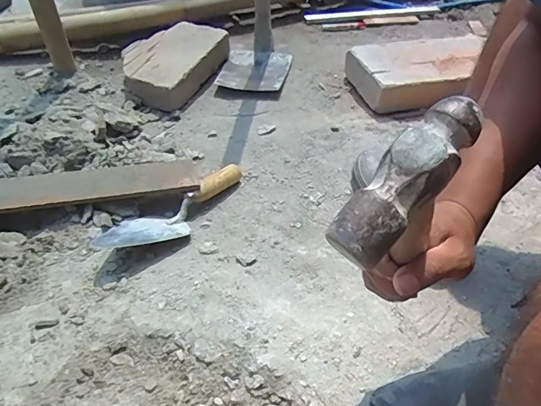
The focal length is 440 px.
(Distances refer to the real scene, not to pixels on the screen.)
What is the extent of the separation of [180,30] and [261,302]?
33.19 inches

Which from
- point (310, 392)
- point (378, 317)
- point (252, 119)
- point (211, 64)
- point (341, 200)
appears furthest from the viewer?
point (211, 64)

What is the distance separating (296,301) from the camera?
0.602 metres

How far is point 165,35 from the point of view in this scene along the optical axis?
3.708 feet

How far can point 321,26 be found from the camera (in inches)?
54.59

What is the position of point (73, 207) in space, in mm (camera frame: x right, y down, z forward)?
(-312, 7, 690)

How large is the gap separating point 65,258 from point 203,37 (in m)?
0.709

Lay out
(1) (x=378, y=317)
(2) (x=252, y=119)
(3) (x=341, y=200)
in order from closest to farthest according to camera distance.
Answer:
(1) (x=378, y=317) < (3) (x=341, y=200) < (2) (x=252, y=119)

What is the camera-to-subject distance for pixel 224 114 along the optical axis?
3.296 ft

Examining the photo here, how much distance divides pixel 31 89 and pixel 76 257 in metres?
0.601

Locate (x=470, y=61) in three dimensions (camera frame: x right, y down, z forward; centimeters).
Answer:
(48.4, -34.3, 105.6)

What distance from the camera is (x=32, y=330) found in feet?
1.828

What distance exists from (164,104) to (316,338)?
66.4cm

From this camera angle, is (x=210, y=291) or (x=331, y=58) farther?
(x=331, y=58)

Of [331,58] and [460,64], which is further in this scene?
[331,58]

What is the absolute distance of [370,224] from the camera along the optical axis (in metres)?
0.194

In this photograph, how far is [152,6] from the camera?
4.052 feet

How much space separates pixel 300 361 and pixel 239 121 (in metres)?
0.604

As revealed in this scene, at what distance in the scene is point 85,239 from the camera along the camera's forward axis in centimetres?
67.5

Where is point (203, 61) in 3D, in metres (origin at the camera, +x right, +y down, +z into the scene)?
(-0.163, -0.345, 1.056)

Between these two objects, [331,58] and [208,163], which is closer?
[208,163]

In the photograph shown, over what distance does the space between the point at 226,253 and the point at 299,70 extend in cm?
65.9

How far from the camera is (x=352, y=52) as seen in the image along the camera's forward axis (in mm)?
1043
